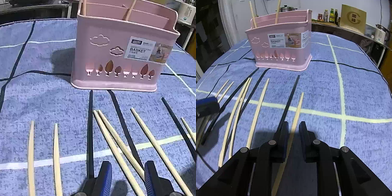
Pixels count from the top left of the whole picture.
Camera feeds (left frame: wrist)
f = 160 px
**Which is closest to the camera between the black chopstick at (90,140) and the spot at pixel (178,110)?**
the black chopstick at (90,140)

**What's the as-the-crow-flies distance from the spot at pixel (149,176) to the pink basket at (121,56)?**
17.2 centimetres

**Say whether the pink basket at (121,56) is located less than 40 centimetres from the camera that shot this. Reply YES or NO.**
YES

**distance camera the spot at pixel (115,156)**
16.3 centimetres

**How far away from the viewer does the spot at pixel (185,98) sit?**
25.9 centimetres

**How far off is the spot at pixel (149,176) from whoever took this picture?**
8.7 centimetres

